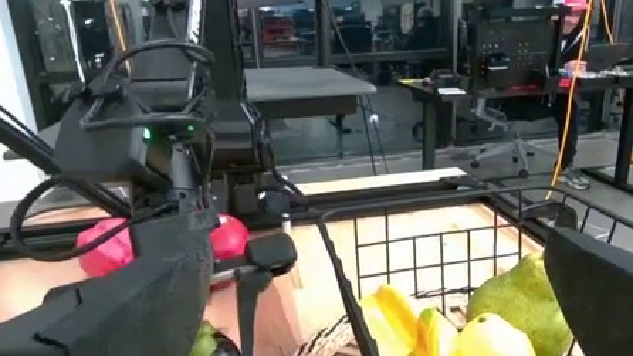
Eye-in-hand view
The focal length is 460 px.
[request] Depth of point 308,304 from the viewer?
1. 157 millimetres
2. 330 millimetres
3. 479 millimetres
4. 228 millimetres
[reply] 3
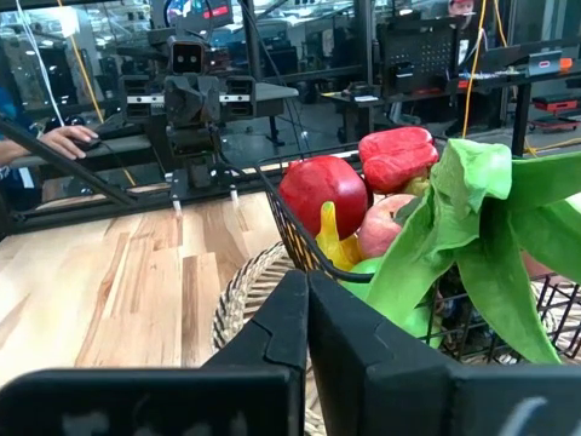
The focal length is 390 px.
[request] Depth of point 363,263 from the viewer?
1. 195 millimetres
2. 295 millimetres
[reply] 2
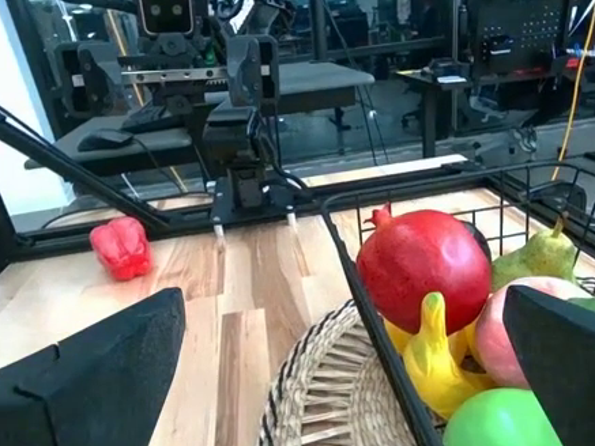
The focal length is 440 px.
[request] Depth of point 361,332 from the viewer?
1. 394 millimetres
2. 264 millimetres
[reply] 1
